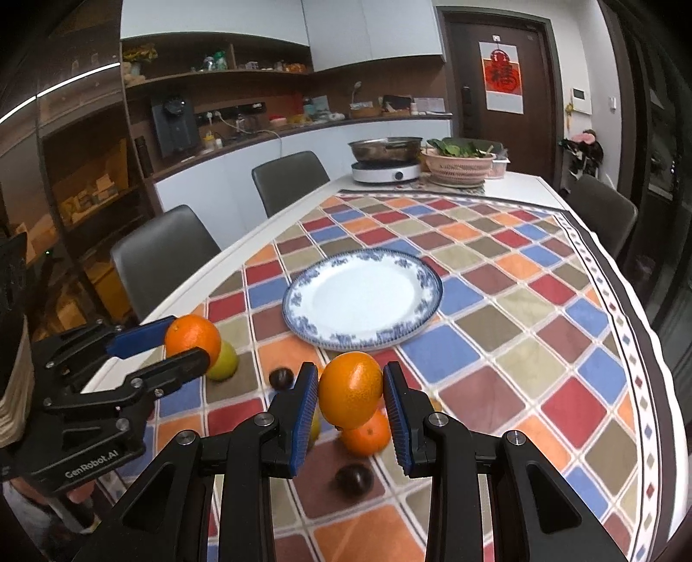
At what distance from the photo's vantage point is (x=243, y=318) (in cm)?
37.1

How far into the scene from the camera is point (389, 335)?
29.1cm

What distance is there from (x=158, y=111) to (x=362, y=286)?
4.836 feet

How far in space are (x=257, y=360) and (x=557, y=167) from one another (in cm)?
247.3

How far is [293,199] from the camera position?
98.2 centimetres

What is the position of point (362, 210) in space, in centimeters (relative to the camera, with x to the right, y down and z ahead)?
(3.2, -22.1, 65.1)

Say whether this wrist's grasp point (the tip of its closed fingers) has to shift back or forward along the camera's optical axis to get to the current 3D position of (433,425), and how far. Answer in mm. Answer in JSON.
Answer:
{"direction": "back", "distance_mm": 57}

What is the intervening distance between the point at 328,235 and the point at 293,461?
52.8 cm

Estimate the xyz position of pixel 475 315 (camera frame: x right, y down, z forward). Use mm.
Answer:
(157, 22, 308)

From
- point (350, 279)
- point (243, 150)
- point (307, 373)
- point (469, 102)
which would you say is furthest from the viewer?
point (469, 102)

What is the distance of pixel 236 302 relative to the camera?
0.407 m

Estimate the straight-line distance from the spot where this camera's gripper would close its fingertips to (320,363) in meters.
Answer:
0.167

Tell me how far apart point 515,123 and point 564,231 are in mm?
1958

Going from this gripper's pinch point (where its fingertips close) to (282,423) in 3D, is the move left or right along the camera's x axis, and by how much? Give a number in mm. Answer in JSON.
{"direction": "left", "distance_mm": 22}

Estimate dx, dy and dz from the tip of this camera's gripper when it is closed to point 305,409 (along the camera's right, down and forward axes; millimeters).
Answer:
(-16, 1, -46)

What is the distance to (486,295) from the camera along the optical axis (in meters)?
0.334

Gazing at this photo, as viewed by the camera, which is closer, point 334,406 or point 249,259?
point 334,406

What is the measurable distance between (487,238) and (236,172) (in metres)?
1.152

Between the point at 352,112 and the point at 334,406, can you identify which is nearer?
the point at 334,406

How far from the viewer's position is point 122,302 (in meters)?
0.817

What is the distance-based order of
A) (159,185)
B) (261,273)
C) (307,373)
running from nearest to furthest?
(307,373)
(261,273)
(159,185)

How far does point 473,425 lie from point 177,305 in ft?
1.651

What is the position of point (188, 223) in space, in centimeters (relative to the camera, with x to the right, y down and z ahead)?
(-58.3, -27.0, 81.2)

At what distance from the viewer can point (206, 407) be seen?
0.825 ft

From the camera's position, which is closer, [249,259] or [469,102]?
[249,259]

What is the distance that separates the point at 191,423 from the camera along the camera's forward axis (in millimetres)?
235

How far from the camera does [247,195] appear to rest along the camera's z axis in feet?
3.942
